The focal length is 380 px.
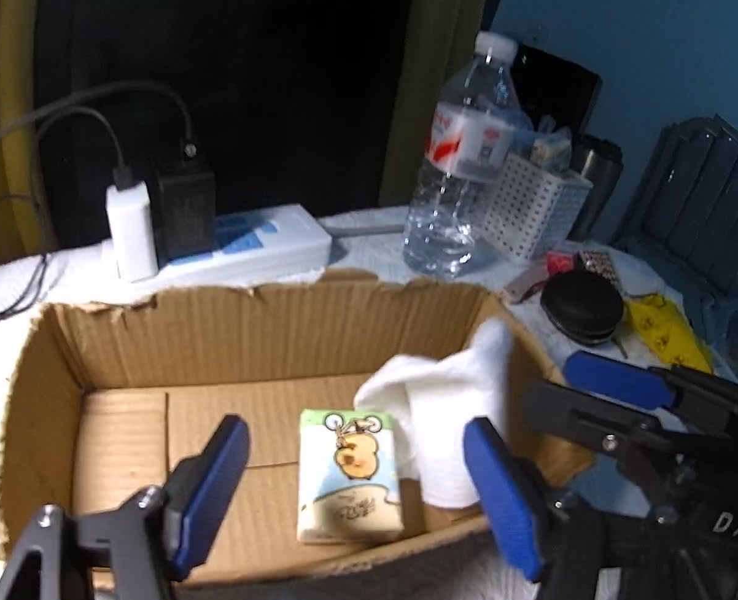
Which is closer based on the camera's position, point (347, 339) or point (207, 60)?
point (347, 339)

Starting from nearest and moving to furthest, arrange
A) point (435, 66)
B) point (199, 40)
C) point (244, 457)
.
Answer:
point (244, 457), point (199, 40), point (435, 66)

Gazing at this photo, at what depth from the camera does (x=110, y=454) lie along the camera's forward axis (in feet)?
0.489

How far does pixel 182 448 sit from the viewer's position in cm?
16.7

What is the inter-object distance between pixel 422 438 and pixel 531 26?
2.140 m

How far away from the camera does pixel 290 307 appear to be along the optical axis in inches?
7.52

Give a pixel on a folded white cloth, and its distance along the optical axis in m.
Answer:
[441,416], 0.153 m

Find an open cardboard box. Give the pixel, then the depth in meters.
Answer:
(48, 397), 0.127 meters

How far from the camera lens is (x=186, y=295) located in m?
0.165

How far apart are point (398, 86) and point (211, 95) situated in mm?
445

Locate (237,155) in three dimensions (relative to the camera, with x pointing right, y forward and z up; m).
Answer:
(-0.262, 0.691, 0.297)

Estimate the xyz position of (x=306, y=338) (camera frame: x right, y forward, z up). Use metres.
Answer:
(-0.035, 0.206, -0.021)

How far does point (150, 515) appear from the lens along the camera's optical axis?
62 millimetres

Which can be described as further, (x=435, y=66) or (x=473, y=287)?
(x=435, y=66)

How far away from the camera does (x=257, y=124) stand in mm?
680

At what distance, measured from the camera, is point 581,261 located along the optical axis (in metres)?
0.383

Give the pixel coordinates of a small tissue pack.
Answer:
(346, 479)

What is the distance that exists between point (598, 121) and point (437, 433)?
6.860ft

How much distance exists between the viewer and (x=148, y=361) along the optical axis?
6.94 inches

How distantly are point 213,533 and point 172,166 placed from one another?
0.230 meters
